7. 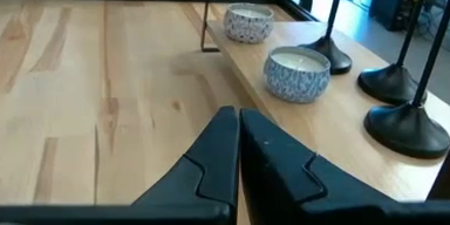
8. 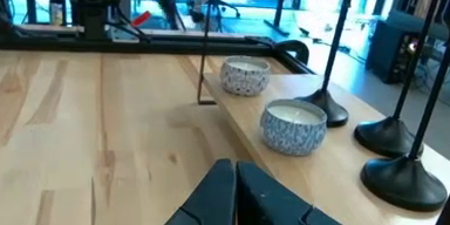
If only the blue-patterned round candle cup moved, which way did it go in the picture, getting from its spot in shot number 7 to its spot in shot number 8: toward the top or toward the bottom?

toward the bottom

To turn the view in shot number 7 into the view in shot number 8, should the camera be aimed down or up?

up

